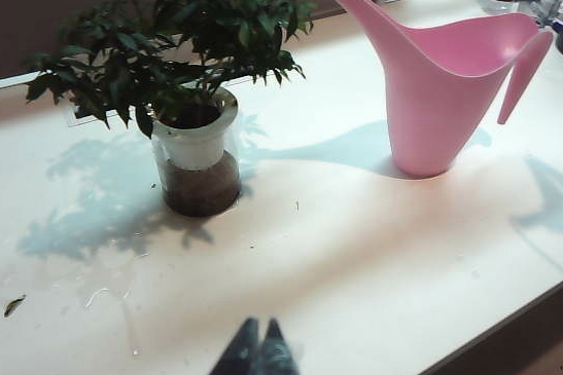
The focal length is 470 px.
> What side-to-side motion aligns the claw with the potted plant in millimeters? Roughly is fine.
77 left
> How far ahead, along the approach direction, is the potted plant from the gripper fingers in millimeters? Roughly is fine.
346
